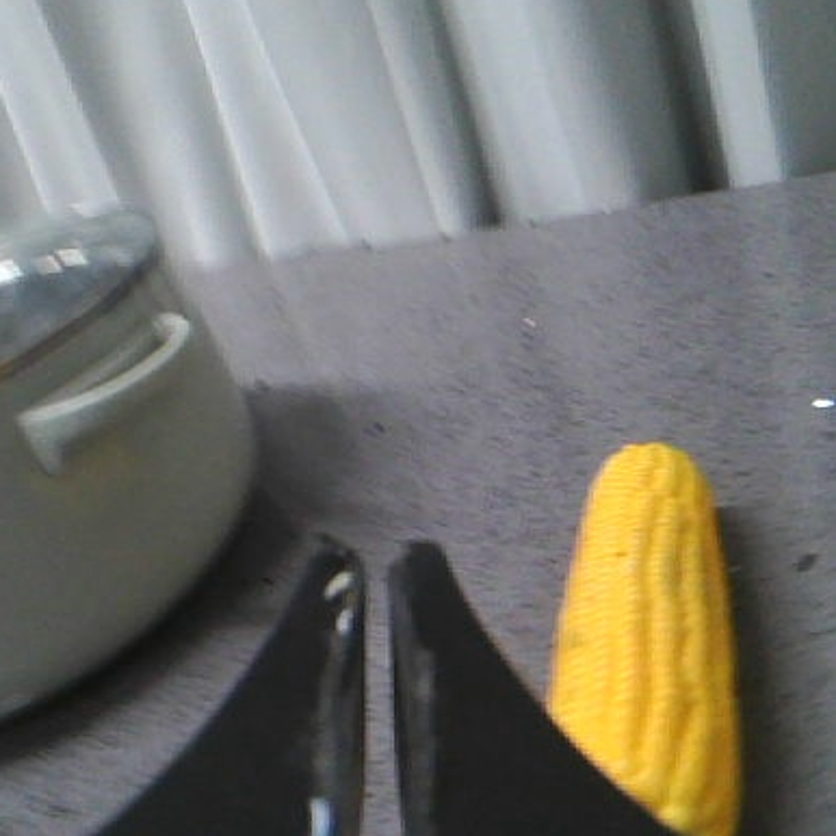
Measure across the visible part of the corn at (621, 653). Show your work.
Real size: about 4.8 cm
Edges: (556, 658), (733, 646)
Size in pixels = sqrt((733 - 556)^2 + (658 - 646)^2) = 177 px
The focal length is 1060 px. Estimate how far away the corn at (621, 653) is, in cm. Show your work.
Depth = focal length * real size / size in pixels = 1060 * 4.8 / 177 = 28.7 cm
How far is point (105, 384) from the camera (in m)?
0.380
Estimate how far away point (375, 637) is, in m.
0.358
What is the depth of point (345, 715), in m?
0.081
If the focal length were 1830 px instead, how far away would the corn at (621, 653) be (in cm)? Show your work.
Depth = focal length * real size / size in pixels = 1830 * 4.8 / 177 = 49.6 cm
